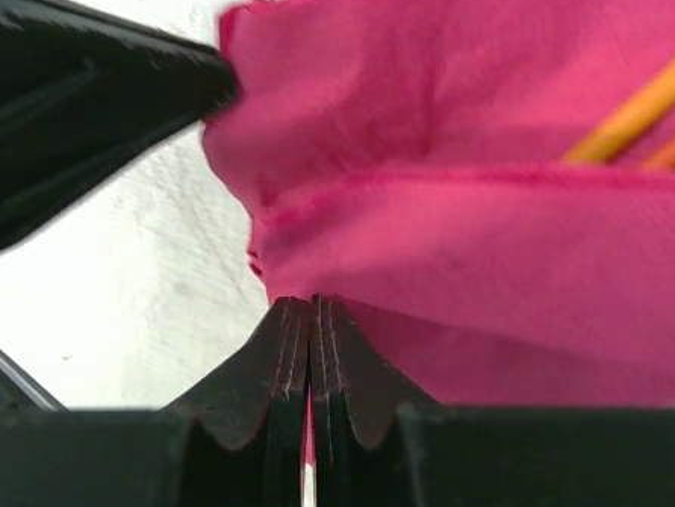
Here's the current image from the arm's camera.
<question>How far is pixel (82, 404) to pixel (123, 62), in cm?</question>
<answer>29.4 centimetres</answer>
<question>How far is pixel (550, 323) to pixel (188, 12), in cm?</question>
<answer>19.6 centimetres</answer>
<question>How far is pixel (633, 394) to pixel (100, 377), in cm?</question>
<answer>29.9 centimetres</answer>
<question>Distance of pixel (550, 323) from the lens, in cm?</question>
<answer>12.8 centimetres</answer>
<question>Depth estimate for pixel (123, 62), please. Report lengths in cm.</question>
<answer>13.8 centimetres</answer>
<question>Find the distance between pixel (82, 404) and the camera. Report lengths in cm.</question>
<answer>37.1 centimetres</answer>
